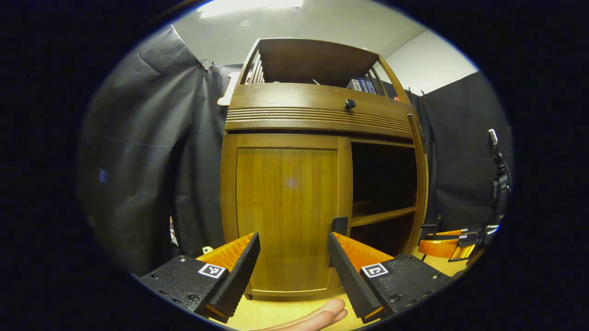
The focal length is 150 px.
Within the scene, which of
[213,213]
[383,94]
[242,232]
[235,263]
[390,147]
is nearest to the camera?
[235,263]

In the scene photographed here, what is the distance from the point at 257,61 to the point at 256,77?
0.096 meters

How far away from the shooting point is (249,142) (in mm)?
277

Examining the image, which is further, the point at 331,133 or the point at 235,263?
the point at 331,133

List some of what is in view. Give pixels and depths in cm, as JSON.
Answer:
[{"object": "black knob", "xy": [350, 104], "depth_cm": 28.8}, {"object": "shelf", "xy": [382, 215], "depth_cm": 31.7}, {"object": "wooden shoe cabinet", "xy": [317, 99], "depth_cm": 30.1}, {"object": "dark handle", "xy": [339, 226], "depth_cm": 24.9}]

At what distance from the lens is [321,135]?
29.3cm

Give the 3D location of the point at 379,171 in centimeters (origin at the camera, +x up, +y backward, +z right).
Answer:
(-1.7, -55.6, 36.7)

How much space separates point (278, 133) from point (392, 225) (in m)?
0.568

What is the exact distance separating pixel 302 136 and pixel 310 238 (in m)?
0.240

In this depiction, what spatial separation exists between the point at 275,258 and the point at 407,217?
0.447 metres

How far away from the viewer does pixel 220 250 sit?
0.315 ft

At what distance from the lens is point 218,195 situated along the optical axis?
639 millimetres

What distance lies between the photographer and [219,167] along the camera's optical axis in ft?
2.133

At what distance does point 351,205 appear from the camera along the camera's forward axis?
0.286 metres

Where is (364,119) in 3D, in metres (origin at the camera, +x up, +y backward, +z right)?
(0.130, -0.302, 0.166)

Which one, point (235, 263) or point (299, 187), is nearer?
point (235, 263)

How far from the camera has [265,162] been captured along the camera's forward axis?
279 millimetres

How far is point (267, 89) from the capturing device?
29.7 centimetres
